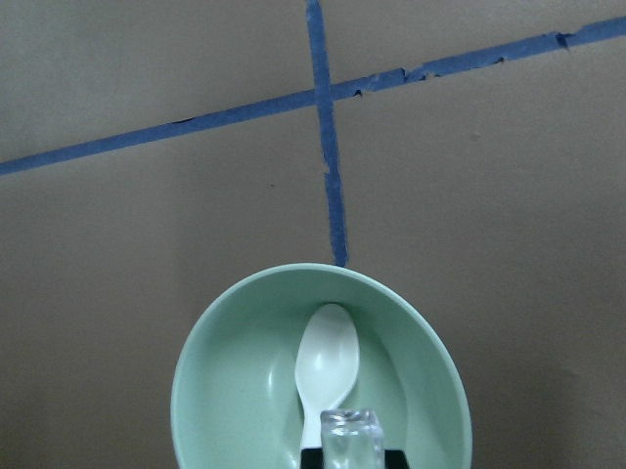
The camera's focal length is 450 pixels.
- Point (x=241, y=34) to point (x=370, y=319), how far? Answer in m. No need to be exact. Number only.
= 0.20
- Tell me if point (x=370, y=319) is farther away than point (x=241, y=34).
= no
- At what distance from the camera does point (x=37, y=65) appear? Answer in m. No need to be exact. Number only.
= 0.34
